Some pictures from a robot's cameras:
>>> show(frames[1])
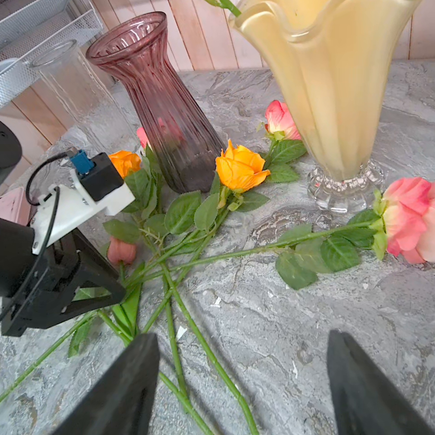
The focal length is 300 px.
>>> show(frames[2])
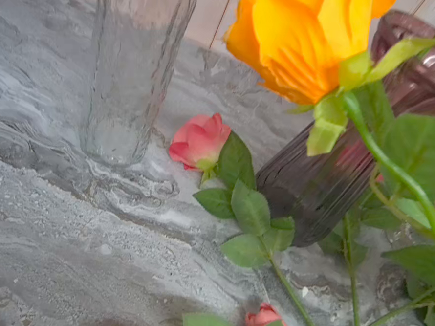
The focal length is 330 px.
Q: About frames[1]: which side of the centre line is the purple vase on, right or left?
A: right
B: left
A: B
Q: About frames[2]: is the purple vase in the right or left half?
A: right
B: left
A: A
